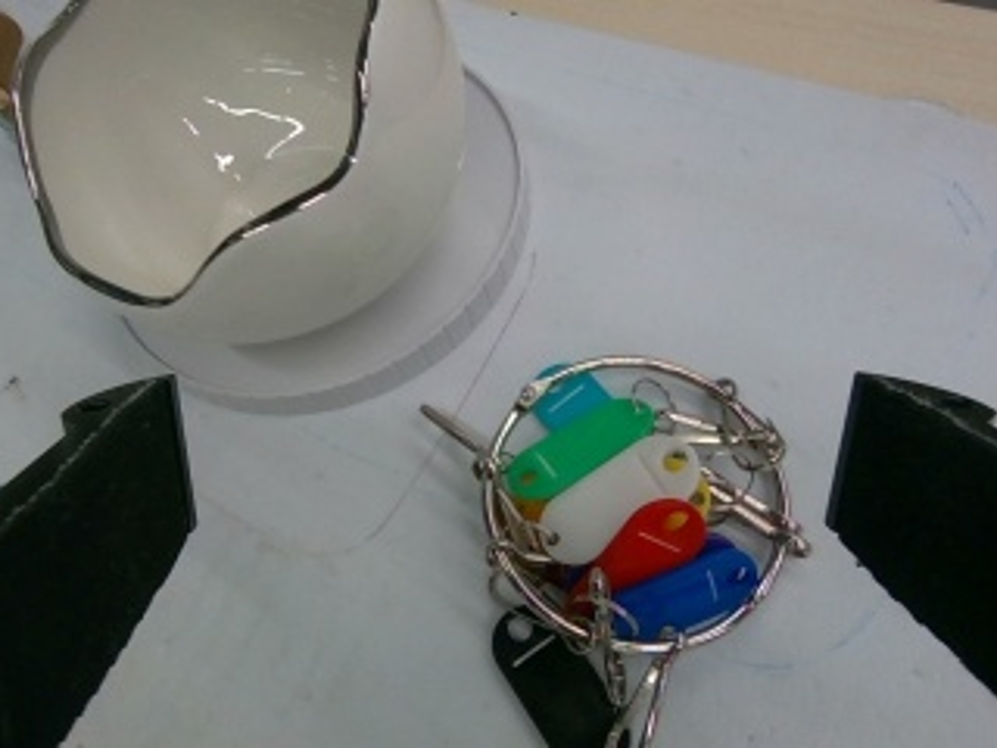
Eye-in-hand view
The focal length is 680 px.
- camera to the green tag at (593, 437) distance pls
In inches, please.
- 7.9 inches
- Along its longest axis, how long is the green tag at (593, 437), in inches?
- 1.9 inches
